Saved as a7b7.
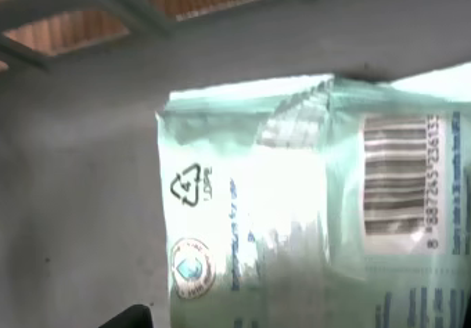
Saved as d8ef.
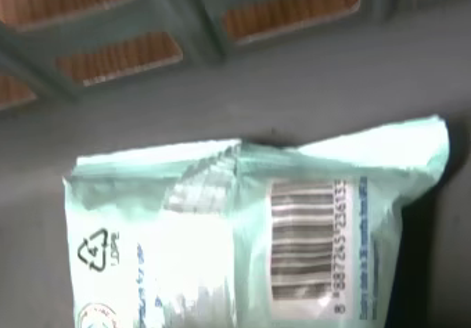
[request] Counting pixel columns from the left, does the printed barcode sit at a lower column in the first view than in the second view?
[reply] no
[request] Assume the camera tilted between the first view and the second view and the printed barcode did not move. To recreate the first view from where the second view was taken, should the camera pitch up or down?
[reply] down
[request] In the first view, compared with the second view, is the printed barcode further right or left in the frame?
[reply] right
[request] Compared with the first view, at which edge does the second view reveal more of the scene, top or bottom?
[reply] top
